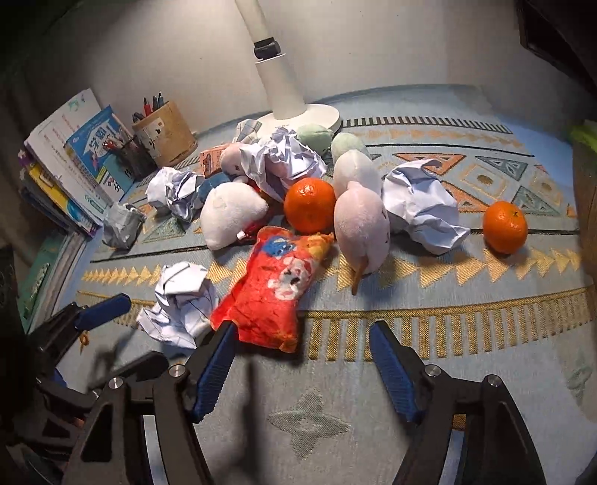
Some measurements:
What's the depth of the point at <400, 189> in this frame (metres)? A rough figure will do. about 0.13 m
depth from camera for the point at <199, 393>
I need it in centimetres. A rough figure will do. about 7 cm
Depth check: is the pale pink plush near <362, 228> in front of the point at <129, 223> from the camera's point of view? yes
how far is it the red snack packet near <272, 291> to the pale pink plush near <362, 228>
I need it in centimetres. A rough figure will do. about 6 cm
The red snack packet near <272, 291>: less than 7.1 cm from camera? no
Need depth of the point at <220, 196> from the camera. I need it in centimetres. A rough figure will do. about 17 cm
